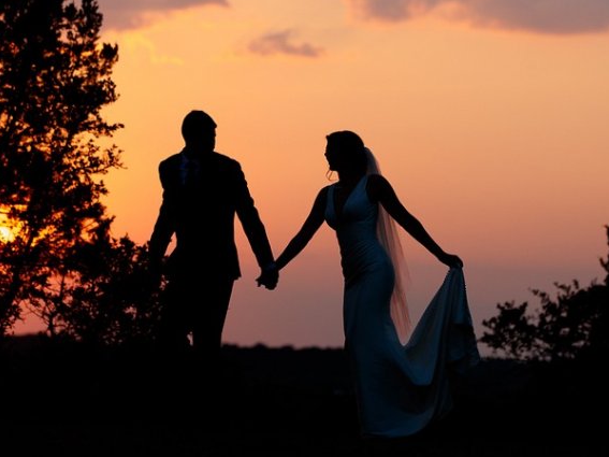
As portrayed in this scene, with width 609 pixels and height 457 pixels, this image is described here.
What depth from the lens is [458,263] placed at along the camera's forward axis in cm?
1344

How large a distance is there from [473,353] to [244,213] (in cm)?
246

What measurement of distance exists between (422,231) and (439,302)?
34.5 inches

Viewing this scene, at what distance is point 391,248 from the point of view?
13447 millimetres

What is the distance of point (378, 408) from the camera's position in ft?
42.7

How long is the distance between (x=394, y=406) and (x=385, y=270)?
4.02ft

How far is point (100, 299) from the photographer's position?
57.7 feet

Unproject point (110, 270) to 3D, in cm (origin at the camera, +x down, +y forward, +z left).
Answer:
(52, 1791, 241)

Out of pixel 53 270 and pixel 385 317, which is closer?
pixel 385 317

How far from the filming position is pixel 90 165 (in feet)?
76.0

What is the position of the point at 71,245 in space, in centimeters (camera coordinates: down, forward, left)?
(27, 2270, 366)

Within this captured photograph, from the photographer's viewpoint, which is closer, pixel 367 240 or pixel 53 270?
pixel 367 240

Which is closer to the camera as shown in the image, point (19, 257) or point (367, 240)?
point (367, 240)

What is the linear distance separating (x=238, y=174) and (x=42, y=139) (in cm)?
1079

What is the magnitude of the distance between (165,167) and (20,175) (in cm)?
1016

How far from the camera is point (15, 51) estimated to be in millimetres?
22894

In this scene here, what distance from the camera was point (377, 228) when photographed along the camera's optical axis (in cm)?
1322

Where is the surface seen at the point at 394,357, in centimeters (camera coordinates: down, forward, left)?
(115, 1301, -81)

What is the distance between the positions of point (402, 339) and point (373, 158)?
169 centimetres

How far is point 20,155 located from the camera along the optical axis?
75.1 feet

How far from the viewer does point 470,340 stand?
13376mm
